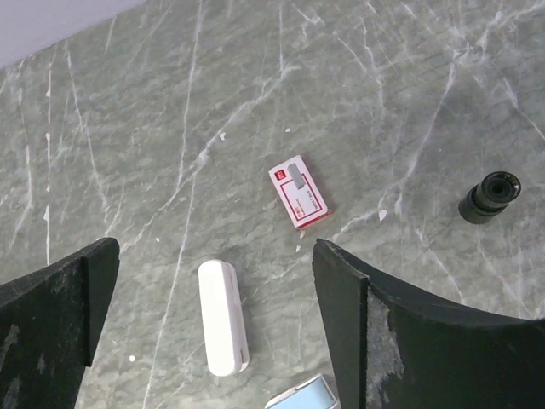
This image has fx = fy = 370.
In this wrist-cam shot, is the red-and-white box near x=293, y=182 on the left or the right side of the fingers?
right

How far is it, along the gripper's heading, from the fingertips to the red-and-white box?
~17.4 cm

